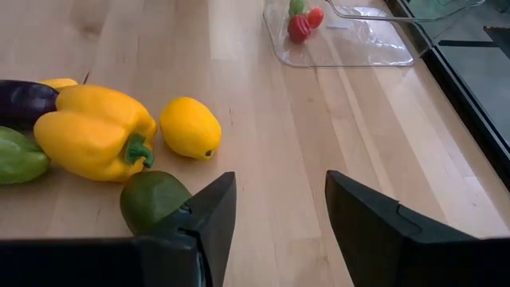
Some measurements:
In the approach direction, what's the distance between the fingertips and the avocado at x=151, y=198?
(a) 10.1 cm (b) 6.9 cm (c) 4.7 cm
b
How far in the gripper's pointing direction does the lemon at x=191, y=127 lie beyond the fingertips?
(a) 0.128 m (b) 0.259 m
a
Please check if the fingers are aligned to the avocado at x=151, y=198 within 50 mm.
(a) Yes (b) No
b
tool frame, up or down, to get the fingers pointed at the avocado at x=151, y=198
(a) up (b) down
b
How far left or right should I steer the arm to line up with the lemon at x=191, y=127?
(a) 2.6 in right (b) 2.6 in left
b
